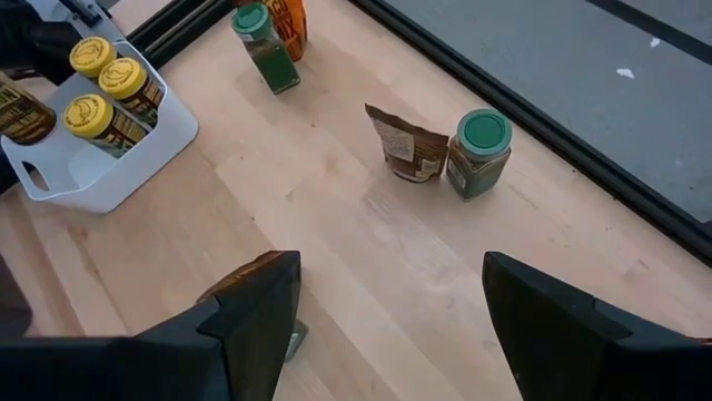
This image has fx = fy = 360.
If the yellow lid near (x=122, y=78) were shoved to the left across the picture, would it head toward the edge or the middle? The edge.
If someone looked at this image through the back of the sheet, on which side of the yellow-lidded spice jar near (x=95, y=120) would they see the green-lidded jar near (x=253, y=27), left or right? Left.
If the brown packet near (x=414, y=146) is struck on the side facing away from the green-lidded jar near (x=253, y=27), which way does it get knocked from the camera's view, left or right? Left.
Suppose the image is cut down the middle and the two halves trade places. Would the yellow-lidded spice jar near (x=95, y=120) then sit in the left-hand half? No.
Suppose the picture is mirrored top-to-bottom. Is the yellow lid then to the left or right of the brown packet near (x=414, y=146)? Left.
